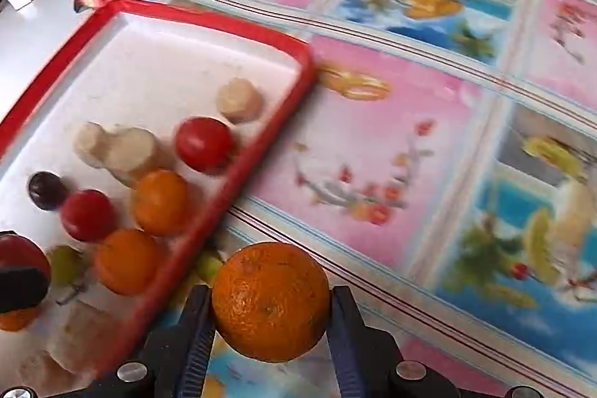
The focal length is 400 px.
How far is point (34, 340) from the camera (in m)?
0.204
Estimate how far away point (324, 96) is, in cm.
23.7
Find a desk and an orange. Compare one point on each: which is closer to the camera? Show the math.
Desk: pixel (547, 138), depth ≈ 18.2 cm
Orange: pixel (271, 303), depth ≈ 10.3 cm
Compare the depths: 10.3 < 18.2
Closer to the camera: orange
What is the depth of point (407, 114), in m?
0.215
